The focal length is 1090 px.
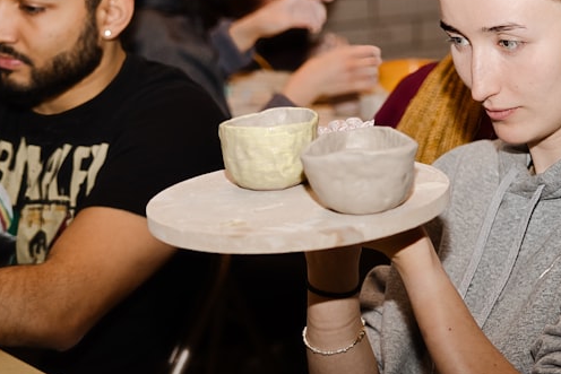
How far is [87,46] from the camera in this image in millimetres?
1874

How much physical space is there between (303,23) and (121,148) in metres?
0.92

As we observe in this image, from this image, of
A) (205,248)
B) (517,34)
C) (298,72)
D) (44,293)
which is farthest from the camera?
(298,72)

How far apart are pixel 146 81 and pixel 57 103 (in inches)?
6.3

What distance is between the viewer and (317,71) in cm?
225

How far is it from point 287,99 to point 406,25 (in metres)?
2.34

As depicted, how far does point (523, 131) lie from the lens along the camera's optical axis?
1.23 metres

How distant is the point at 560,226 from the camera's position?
127 cm

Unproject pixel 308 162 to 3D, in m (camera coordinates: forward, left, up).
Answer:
(0.95, -0.02, 0.02)

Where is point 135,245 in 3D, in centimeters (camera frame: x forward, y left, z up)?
(163, 21, -9)

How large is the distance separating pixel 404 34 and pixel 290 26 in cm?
193

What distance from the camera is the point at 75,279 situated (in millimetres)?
1560

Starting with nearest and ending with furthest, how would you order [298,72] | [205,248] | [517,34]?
[205,248], [517,34], [298,72]

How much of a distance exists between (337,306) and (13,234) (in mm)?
845

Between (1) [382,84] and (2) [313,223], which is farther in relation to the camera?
(1) [382,84]

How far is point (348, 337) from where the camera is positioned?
1294 mm

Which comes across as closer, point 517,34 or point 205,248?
point 205,248

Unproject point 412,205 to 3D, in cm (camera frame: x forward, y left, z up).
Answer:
(97, -12, -2)

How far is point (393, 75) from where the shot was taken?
8.44 ft

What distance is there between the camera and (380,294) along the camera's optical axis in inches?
57.5

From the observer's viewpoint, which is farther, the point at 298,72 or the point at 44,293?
the point at 298,72

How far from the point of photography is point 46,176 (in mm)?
1867

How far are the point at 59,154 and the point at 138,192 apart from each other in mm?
273
